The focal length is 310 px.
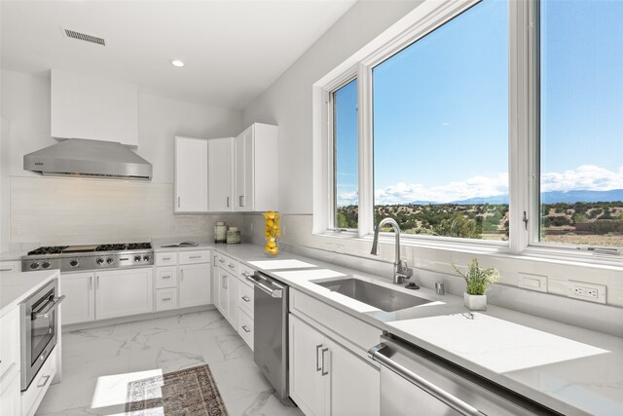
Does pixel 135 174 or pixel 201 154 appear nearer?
pixel 135 174

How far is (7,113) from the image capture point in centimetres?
350

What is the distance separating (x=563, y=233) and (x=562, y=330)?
0.45 meters

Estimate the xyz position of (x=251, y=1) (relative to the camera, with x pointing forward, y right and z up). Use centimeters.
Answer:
(234, -45, 155)

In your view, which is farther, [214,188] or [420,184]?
[214,188]

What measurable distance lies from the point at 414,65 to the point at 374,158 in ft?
2.31

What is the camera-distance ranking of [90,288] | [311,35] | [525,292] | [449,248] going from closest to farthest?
[525,292]
[449,248]
[311,35]
[90,288]

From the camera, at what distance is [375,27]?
2176 mm

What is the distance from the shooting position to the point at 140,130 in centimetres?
419

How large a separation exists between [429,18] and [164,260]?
3595 mm

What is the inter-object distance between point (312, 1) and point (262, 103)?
1.91 m

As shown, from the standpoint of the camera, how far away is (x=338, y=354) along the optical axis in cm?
150

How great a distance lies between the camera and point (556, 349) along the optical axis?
943 mm

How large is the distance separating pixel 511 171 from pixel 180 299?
3.71 meters

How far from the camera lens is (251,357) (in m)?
2.78

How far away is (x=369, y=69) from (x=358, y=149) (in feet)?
2.14

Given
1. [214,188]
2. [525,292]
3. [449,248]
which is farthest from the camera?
[214,188]

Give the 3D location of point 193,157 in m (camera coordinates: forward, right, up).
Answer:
(4.20, -1.60, 0.68)

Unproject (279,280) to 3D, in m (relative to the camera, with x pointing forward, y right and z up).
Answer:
(2.10, -0.21, -0.49)

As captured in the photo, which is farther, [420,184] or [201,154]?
[201,154]

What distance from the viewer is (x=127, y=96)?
3.80m

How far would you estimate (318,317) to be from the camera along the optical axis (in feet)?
5.44

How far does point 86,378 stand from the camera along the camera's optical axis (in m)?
2.43
